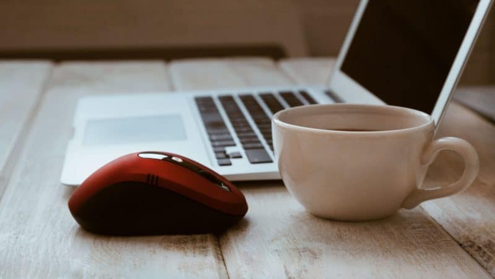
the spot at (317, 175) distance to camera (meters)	0.625
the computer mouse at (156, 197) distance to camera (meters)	0.614
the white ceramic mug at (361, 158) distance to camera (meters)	0.613
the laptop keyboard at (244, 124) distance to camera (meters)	0.825
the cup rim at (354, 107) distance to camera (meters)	0.670
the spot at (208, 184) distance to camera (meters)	0.623
